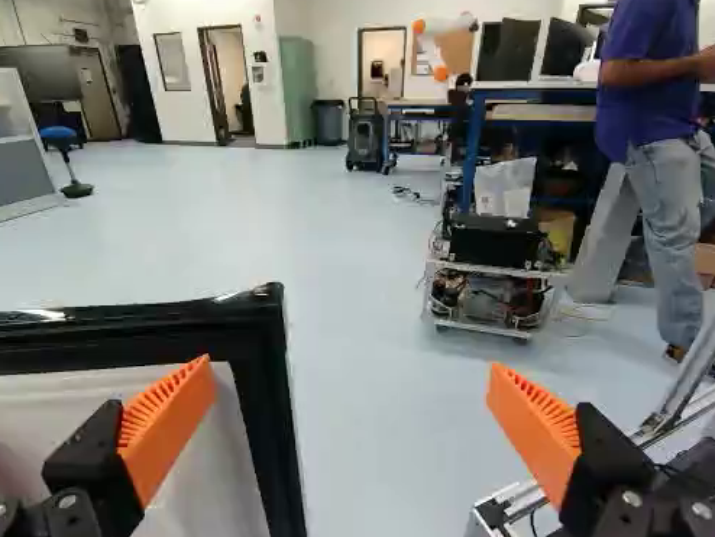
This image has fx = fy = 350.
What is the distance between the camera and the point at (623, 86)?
134 centimetres.
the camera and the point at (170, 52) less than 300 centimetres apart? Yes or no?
No.
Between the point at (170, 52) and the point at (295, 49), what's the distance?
251 centimetres.
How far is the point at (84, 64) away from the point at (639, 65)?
915 centimetres.
